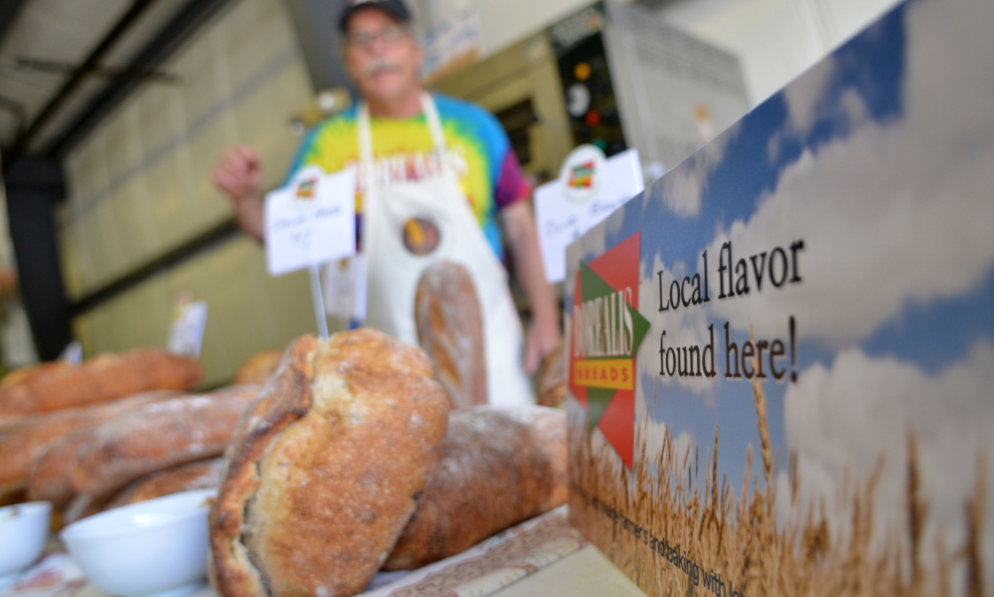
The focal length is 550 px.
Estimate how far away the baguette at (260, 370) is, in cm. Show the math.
Endpoints: (241, 385), (277, 349)
True size ≈ 17.4 cm
Size in pixels = sqrt((277 - 241)^2 + (385 - 349)^2) = 51 px
Distance = focal length * true size / size in pixels = 550 * 17.4 / 51 = 187.6 cm
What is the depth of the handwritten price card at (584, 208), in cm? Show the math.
Endpoints: (636, 150), (542, 258)
True size ≈ 25.7 cm
Size in pixels = sqrt((636 - 542)^2 + (258 - 150)^2) = 143 px
Distance = focal length * true size / size in pixels = 550 * 25.7 / 143 = 98.8 cm
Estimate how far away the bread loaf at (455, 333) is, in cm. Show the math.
Endpoints: (440, 261), (461, 407)
True size ≈ 29.4 cm
Size in pixels = sqrt((461 - 440)^2 + (407 - 261)^2) = 148 px
Distance = focal length * true size / size in pixels = 550 * 29.4 / 148 = 109.3 cm
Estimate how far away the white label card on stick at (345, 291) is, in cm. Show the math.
Endpoints: (359, 253), (358, 321)
True size ≈ 17.1 cm
Size in pixels = sqrt((359 - 358)^2 + (321 - 253)^2) = 68 px
Distance = focal length * true size / size in pixels = 550 * 17.1 / 68 = 138.3 cm
